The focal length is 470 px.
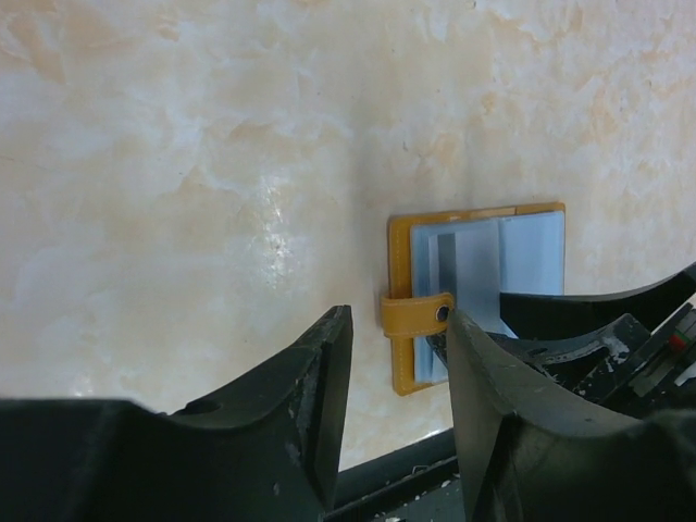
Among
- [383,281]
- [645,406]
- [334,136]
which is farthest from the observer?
[383,281]

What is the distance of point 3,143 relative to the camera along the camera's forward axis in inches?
6.78

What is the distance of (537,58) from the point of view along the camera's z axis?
0.304 m

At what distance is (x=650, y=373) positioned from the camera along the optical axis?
0.160 metres

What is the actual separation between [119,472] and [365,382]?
23.5 centimetres

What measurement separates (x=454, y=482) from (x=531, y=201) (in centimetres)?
19.8

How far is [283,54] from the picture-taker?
0.217 m

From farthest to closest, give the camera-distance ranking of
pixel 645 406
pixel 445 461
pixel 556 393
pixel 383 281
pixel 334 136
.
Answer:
1. pixel 445 461
2. pixel 383 281
3. pixel 334 136
4. pixel 645 406
5. pixel 556 393

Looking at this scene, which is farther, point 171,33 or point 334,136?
point 334,136

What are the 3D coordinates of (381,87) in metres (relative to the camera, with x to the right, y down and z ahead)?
(0.018, -0.091, 0.245)

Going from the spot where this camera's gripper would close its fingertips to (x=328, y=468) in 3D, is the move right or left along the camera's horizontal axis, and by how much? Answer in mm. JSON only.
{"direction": "left", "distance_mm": 19}

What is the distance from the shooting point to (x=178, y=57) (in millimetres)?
196

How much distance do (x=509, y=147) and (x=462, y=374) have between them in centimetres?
23.7

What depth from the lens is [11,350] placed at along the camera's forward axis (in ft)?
0.591

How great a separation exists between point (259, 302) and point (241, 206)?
4.6 cm

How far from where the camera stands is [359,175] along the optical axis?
0.802 feet

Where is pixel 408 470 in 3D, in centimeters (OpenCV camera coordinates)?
(3.8, 13.2, 29.2)

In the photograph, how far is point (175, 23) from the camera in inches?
7.63

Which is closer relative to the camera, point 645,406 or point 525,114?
point 645,406

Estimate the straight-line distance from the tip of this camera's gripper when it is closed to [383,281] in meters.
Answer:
0.112

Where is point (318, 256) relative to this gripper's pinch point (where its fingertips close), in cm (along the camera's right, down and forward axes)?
(-3.0, -2.2, 9.0)

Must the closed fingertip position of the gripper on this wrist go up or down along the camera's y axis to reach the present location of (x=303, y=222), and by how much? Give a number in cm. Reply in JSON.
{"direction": "up", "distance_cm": 3.8}

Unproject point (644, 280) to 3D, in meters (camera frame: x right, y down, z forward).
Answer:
(0.277, 0.018, 0.411)

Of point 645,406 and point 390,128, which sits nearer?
point 645,406

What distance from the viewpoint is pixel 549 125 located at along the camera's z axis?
318 millimetres

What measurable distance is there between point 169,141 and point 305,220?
68mm

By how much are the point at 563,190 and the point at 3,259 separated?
1.069ft
